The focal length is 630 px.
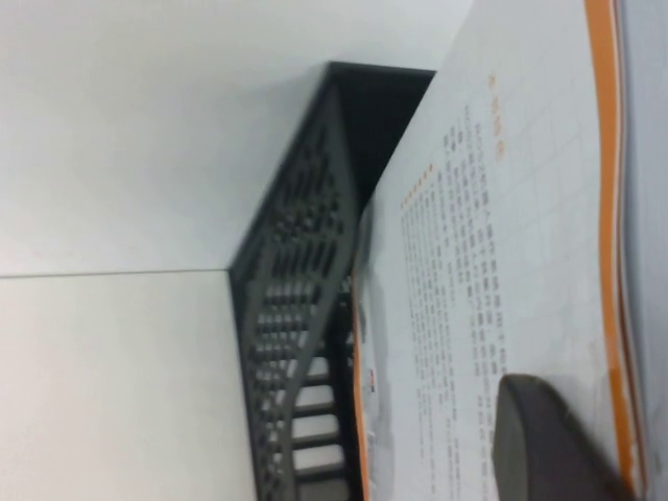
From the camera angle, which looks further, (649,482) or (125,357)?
(125,357)

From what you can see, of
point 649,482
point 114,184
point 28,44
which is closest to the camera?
point 649,482

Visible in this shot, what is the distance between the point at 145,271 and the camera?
0.548 meters

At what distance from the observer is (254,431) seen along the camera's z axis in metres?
0.494

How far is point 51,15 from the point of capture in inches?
10.36

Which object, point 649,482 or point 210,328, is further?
point 210,328

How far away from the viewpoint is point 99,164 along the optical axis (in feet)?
1.230

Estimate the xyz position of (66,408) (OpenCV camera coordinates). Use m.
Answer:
(-0.203, 0.115, 0.488)

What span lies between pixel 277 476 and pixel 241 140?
0.762 feet

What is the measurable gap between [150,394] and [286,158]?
23.9 cm

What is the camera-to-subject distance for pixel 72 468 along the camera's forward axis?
47.4cm

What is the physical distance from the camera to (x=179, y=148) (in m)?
0.372

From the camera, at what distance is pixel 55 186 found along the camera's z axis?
390 millimetres

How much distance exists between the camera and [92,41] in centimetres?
28.1

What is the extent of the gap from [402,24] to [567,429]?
25.4 centimetres

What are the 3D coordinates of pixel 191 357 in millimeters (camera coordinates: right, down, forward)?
(-118, 84, 537)

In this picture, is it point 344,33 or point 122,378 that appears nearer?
point 344,33

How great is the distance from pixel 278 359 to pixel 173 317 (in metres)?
0.152

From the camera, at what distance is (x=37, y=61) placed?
28.6 cm

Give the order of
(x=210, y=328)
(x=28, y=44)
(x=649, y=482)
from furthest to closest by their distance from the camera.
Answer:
(x=210, y=328), (x=28, y=44), (x=649, y=482)

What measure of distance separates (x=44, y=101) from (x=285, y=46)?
0.122 metres

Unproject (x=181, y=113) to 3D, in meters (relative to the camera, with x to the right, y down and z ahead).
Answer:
(-0.080, -0.078, 0.340)

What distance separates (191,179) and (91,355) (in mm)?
193
